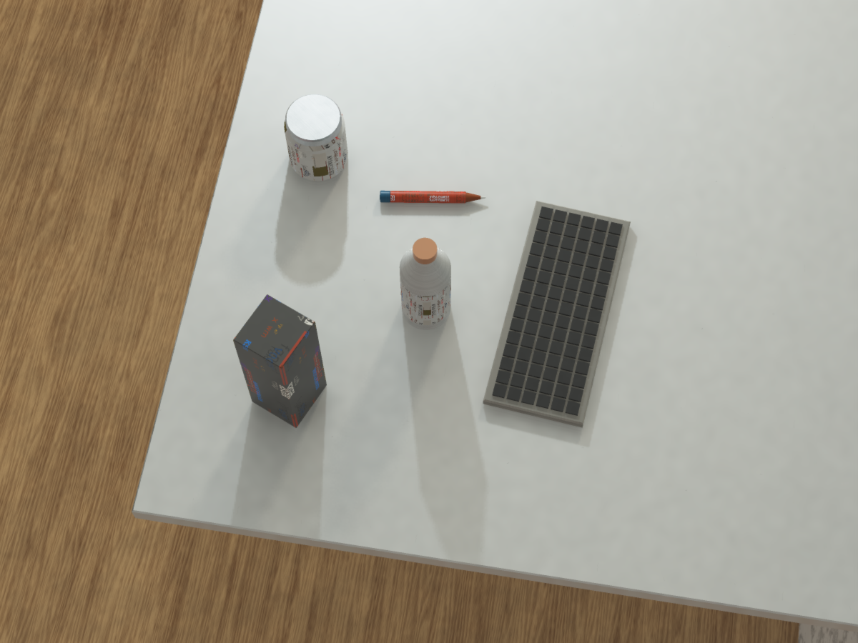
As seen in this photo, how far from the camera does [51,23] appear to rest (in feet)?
10.49

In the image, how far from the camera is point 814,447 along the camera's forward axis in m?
1.89

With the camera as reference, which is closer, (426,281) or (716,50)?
(426,281)

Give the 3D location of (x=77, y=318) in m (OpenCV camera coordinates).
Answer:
(-0.681, -0.006, 2.905)

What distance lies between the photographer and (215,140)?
3072 mm

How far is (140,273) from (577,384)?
1.29 m

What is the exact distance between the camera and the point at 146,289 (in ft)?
9.61

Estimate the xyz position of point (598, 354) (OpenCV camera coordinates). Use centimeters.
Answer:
(21.9, 4.2, 193.0)

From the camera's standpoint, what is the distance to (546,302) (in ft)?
6.42

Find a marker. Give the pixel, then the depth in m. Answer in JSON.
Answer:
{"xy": [427, 196], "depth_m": 2.027}

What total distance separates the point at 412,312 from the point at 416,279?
8.7 cm

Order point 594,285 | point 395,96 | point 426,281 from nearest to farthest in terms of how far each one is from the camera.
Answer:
point 426,281 < point 594,285 < point 395,96

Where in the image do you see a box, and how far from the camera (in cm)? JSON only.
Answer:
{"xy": [281, 360], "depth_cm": 173.1}

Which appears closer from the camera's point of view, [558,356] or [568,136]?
[558,356]

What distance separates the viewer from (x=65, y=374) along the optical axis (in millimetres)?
2856

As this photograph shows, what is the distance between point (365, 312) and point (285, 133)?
26.1 centimetres

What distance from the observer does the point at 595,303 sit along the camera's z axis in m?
1.96

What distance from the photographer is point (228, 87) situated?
3.12m

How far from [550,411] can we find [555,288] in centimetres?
17.2
